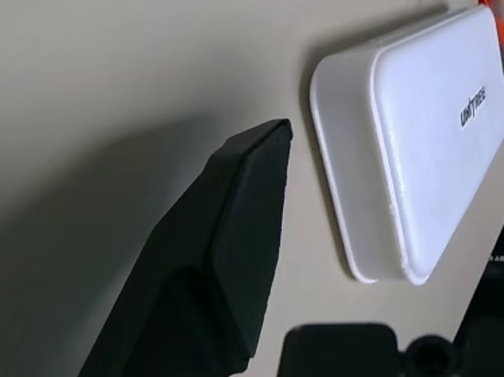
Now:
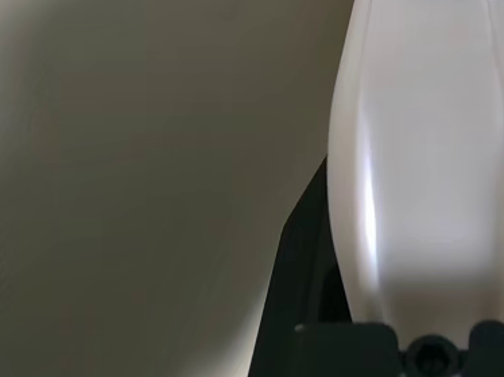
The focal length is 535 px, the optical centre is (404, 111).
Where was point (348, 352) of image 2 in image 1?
on the gripper
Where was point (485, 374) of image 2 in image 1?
on the gripper
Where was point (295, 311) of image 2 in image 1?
on the gripper
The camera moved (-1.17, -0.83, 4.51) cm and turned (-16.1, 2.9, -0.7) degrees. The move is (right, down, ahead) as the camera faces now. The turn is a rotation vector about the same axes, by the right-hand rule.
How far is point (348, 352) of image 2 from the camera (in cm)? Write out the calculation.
Match in image 1: it moves with the camera, so can't triangulate
Depth by eye ≈ 6.1 cm
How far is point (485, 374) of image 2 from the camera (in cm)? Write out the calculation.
Match in image 1: it moves with the camera, so can't triangulate
Depth by eye ≈ 5.8 cm
